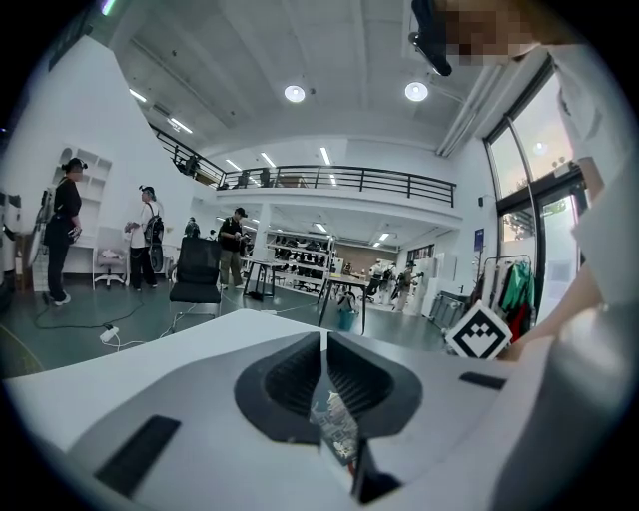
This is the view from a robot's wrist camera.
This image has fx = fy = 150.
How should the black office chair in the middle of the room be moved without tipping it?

Hold it firmly by the backrest or seat and move it slowly, keeping it upright and clear of the cables on the floor.

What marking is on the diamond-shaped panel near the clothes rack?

It has a blocky black and white pattern, like a visual tracking marker, with a white border.

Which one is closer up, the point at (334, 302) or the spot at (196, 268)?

The spot at (196, 268)

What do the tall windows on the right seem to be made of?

Glass panes in dark frames, probably metal

